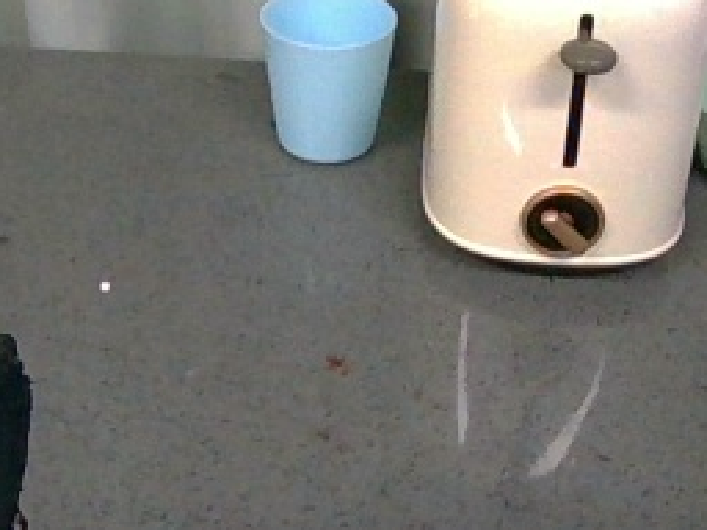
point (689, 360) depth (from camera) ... 51.8 centimetres
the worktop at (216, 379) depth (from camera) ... 50.4 centimetres
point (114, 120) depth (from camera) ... 68.7 centimetres
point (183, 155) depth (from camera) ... 65.2 centimetres
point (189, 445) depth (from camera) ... 47.2 centimetres
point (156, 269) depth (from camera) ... 56.7 centimetres
